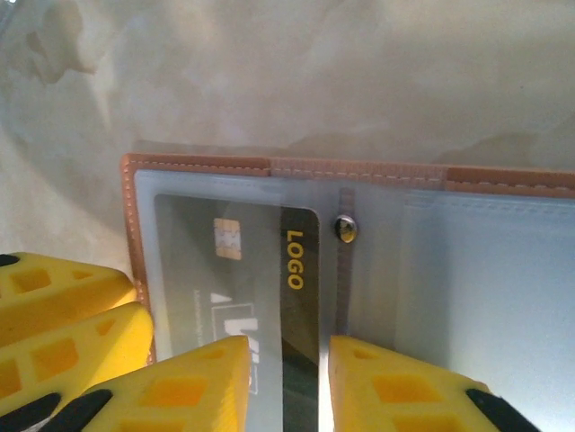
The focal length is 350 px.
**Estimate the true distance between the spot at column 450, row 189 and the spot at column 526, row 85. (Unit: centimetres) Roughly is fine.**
The estimated distance from the spot at column 526, row 85 to the spot at column 450, row 189 is 2 cm.

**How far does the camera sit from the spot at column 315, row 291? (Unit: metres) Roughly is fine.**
The z-distance from the camera to the spot at column 315, row 291 is 0.09 m.

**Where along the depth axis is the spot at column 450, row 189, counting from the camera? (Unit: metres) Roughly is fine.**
Looking through the camera, the spot at column 450, row 189 is about 0.07 m away.

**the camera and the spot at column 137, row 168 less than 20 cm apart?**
yes

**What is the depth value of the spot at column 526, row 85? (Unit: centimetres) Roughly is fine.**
From the lens, the spot at column 526, row 85 is about 6 cm away.

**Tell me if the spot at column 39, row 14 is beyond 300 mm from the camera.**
no

